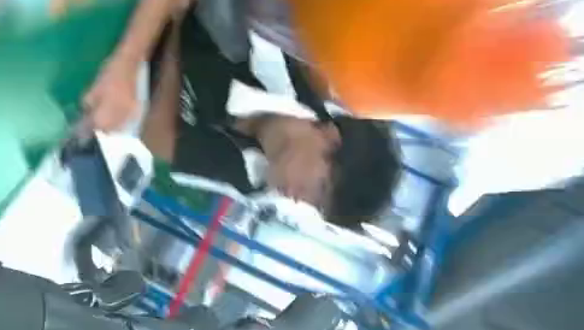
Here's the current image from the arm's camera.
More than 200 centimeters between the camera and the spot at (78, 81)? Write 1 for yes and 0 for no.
0
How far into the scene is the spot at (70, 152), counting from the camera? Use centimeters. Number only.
91.2
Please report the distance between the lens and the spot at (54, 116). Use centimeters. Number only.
82.1
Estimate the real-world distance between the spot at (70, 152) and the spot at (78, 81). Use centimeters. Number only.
14.0
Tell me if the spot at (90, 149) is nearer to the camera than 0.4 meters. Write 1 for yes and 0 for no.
0
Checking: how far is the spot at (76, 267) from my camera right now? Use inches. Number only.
45.3
